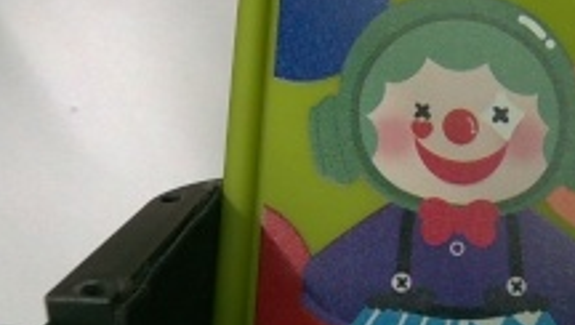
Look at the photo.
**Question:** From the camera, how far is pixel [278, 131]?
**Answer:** 85 mm

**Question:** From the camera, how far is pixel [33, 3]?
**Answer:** 187 mm

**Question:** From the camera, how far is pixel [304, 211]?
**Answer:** 82 mm

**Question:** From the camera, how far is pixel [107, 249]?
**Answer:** 73 mm

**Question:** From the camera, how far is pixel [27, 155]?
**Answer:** 175 mm

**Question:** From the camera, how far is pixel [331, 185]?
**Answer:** 82 mm

